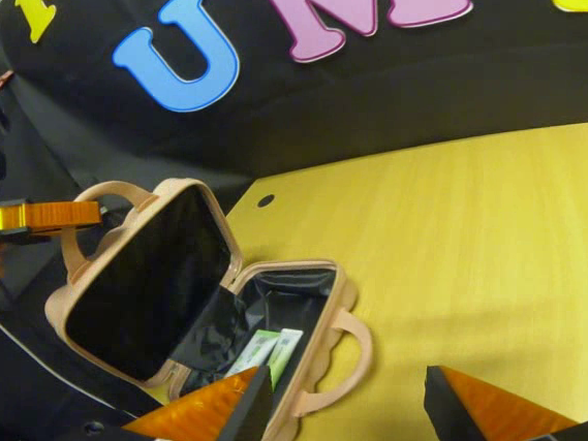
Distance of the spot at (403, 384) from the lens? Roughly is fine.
34 cm

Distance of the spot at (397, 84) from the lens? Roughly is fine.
57 cm

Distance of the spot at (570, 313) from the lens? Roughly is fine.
28 cm

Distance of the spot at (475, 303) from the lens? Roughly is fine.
37 cm

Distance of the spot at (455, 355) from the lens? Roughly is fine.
33 cm

